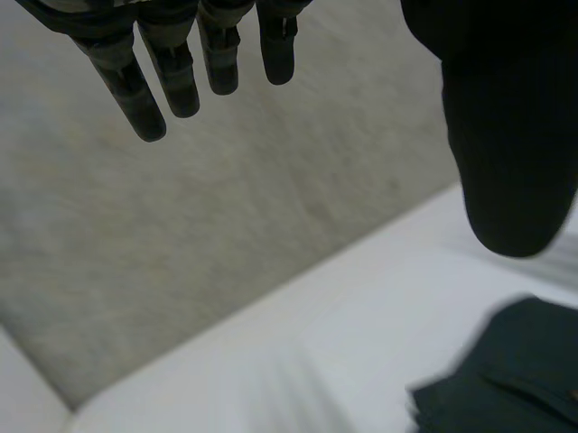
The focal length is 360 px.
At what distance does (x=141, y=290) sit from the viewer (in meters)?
0.660

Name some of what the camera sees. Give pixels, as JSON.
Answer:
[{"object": "shorts", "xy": [506, 370]}]

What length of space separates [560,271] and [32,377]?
83.0cm

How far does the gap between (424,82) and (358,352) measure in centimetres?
58.5

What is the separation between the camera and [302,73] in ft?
2.227

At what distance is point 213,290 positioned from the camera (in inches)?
27.51

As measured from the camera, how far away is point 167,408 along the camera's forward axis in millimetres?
535

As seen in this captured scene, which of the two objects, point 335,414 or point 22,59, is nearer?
point 335,414

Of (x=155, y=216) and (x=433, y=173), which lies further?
(x=433, y=173)

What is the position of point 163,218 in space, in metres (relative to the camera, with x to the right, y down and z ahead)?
(-0.232, -0.002, 0.651)

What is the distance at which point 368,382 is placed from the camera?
0.415 m

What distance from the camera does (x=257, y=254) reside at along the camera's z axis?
714 millimetres

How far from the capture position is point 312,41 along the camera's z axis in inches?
26.54

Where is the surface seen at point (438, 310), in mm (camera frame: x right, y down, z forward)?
(202, 124, 480)

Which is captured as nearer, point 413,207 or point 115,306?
point 115,306

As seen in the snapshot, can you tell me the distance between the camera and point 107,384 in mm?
671

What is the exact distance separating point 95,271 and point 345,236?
0.490 m

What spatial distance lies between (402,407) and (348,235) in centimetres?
42.8
